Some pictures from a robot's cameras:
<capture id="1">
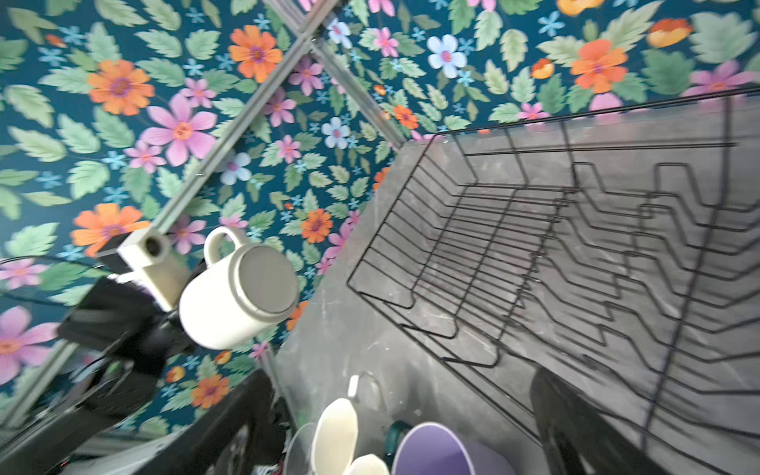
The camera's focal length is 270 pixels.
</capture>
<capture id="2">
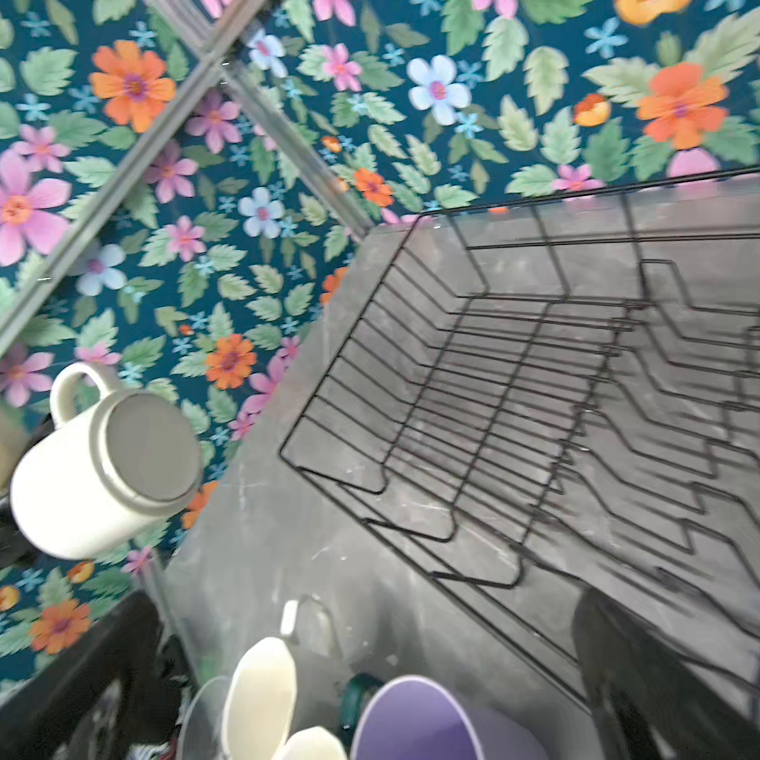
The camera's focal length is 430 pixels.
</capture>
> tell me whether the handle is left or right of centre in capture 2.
left
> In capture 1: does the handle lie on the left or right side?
left
